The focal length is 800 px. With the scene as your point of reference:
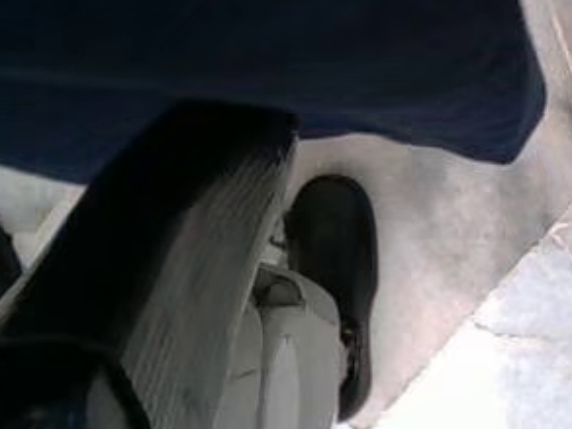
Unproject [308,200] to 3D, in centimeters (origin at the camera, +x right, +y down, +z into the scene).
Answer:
(1.9, -1.2, 61.4)

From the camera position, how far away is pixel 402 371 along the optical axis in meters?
0.634

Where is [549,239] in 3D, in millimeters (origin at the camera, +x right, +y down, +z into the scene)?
(207, 21, 602)

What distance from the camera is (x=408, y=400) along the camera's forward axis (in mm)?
637

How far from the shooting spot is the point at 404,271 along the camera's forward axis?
622mm

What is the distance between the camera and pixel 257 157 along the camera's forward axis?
0.091 meters

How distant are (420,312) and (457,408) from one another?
0.083 metres

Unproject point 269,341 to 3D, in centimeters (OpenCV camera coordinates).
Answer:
(-0.5, 5.0, 32.3)

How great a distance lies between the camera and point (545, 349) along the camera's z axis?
0.615 m

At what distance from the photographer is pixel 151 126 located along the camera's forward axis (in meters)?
0.088

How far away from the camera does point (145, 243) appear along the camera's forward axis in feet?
0.228

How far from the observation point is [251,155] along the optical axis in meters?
0.089

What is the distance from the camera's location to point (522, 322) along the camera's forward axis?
2.017 ft
